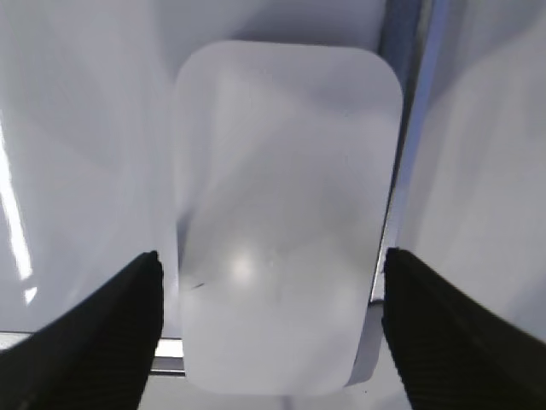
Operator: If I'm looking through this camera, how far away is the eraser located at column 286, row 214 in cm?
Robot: 12.2 cm.
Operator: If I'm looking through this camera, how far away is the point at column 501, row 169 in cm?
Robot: 16.2 cm.
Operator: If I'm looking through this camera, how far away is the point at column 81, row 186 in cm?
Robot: 15.7 cm.
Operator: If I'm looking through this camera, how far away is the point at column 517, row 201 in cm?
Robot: 16.8 cm.
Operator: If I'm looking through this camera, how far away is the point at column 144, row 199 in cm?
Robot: 15.9 cm.
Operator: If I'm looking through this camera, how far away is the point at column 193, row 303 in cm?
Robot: 13.6 cm.
